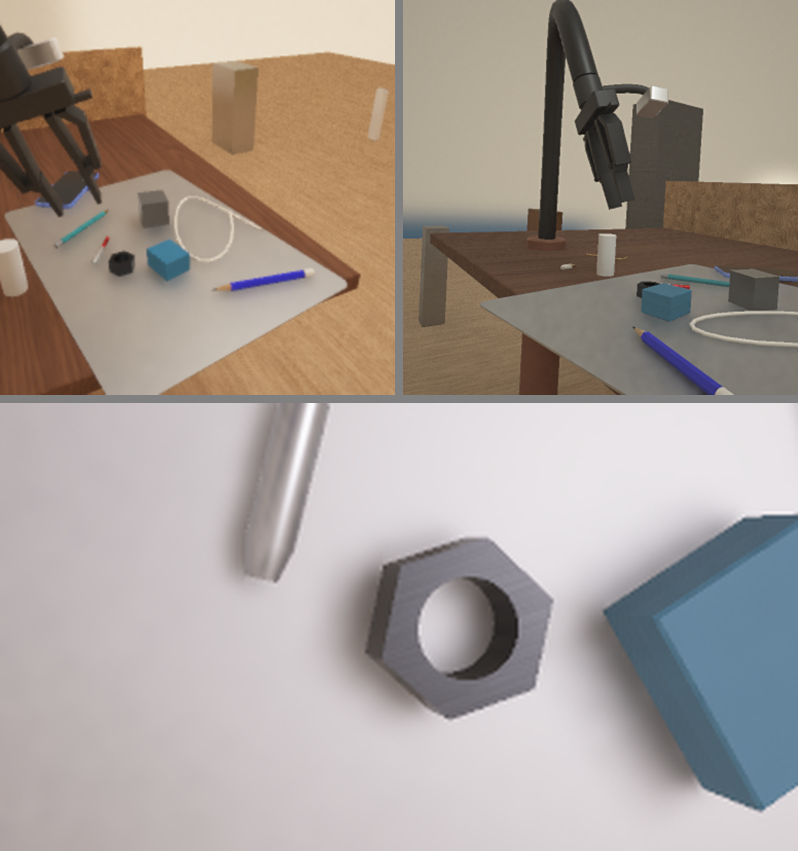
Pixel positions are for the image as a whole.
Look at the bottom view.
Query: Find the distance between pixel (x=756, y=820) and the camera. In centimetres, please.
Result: 29.4
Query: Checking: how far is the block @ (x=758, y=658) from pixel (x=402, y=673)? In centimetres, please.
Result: 7.1
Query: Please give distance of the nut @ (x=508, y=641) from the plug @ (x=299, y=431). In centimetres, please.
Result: 5.9
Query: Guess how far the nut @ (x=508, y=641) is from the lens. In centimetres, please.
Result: 26.7
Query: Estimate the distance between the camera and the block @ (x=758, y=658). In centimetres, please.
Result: 26.1
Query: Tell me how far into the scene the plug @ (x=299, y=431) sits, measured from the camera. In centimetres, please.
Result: 25.6
